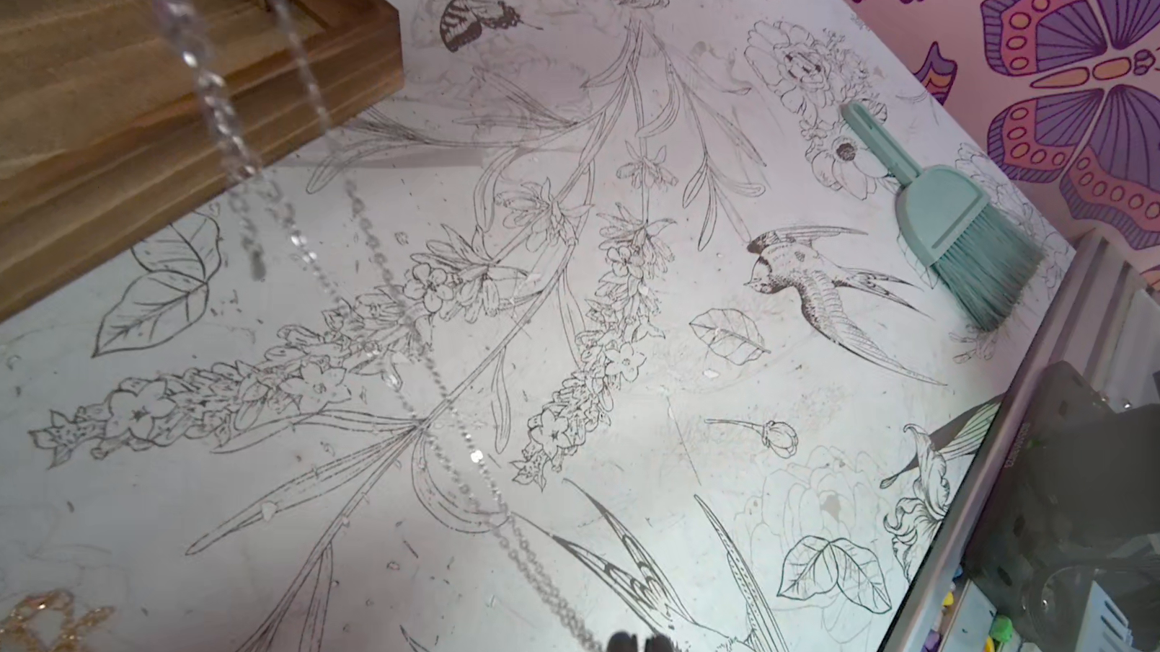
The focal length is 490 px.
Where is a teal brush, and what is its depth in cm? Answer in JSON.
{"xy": [961, 236], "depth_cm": 37.4}
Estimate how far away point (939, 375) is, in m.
0.320
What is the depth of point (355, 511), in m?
0.182
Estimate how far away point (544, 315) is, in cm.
23.8
